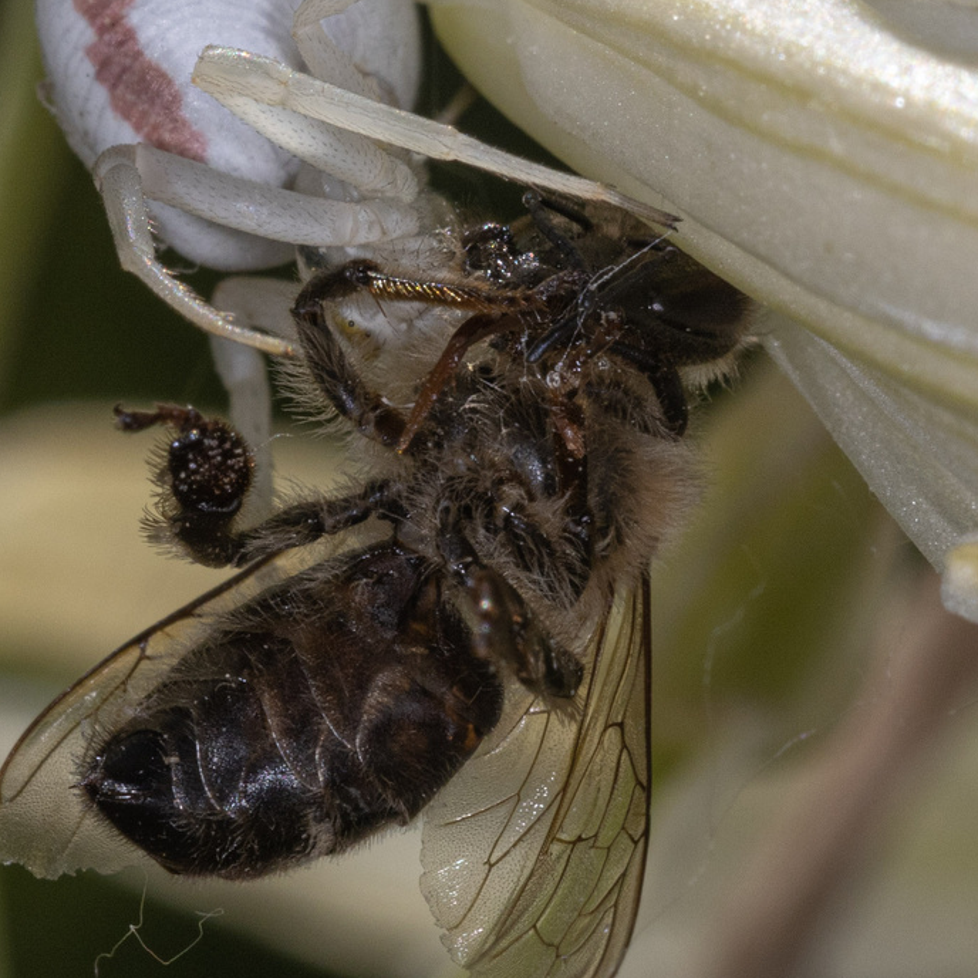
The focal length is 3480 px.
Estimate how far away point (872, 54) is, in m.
0.054
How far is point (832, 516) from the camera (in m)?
0.070
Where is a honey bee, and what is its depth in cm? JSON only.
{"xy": [420, 607], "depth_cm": 5.8}
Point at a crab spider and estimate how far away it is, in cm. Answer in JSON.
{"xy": [262, 91], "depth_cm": 5.7}
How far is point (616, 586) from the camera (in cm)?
5.9
